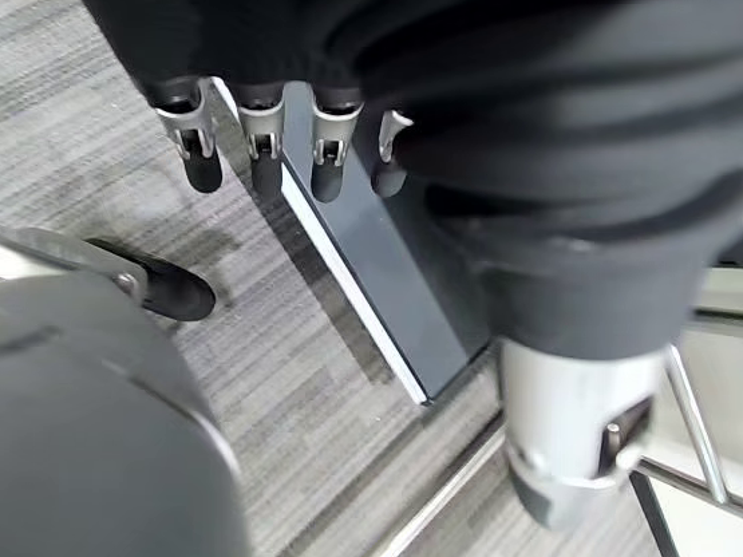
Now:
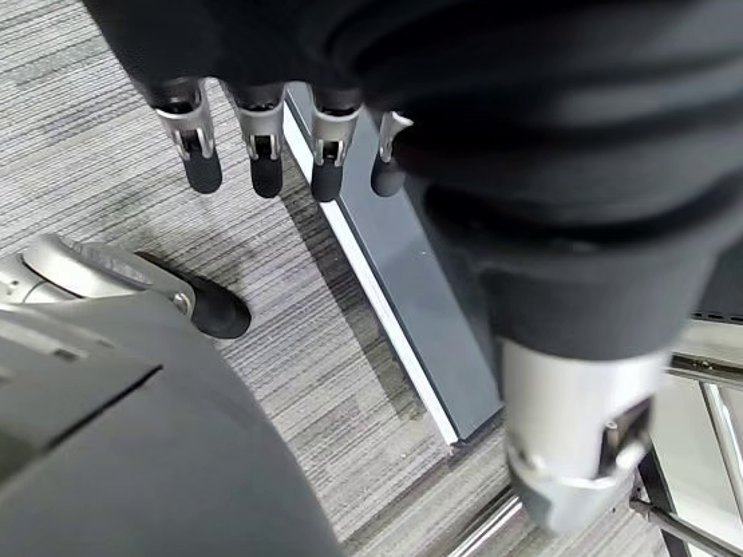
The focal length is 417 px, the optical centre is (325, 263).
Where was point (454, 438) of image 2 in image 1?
[423, 397]
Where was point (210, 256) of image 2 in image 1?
[168, 238]
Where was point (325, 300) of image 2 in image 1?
[290, 275]
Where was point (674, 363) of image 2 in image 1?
hidden
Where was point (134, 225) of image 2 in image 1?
[82, 211]
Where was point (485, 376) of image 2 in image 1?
[449, 337]
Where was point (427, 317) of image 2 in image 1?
[390, 284]
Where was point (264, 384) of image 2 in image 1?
[235, 363]
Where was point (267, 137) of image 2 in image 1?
on the gripper
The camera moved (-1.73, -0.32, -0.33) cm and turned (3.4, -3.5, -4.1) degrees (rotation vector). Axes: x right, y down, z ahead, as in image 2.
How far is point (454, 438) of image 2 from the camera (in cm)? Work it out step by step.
In image 1: (423, 397)
Lens distortion: small
With the camera's turn undone = (423, 397) rotated by (-3.4, 3.5, 4.1) degrees = (442, 435)
Parallax in x = 442 - 454 = -12 px
Pixels from centre = 442 - 325 = 117 px
Depth = (focal length × move right - pixels from centre × move ahead) / parallax = (417 × (-1.73) - 117 × (-0.33)) / (-12) = (-721.41 - (-38.61)) / (-12) = -682.8 / (-12) = 56.9 cm
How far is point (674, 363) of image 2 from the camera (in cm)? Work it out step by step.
In image 1: hidden, so can't triangulate
Depth ≈ 64.8 cm
